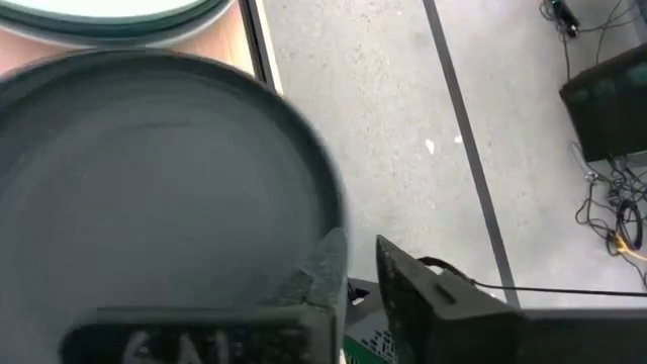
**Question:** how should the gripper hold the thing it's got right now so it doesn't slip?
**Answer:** Keep a firm, steady pinch on the rim and move it slowly and level.

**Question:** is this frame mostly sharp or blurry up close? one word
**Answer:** Blurry

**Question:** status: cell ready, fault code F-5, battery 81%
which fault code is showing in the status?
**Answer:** The fault code showing is F-5.

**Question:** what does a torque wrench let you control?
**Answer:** How tightly a fastener is turned

**Question:** Which sits in front relative to the camera, the surface at (469, 54) or the surface at (468, 236)? Reply in plain English.
**Answer:** The surface at (468, 236) is nearer the lens.

**Question:** I'd like to know which is nearer the camera: the surface at (439, 29) or the dark grey plate at pixel (153, 192). Reply in plain English.
**Answer:** The closer one is the dark grey plate at pixel (153, 192).

**Question:** Range to the surface at (365, 179), in meters? Reply in plain English.
**Answer:** 1.24m.

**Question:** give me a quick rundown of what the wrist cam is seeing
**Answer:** A big dark round plate fills the left side, with black gripper fingers at its edge and more stacked dishes on a wooden surface at the top left. To the right is a pale speckled floor with a dark line across it. Black cables and a dark boxy item sit along the right edge.

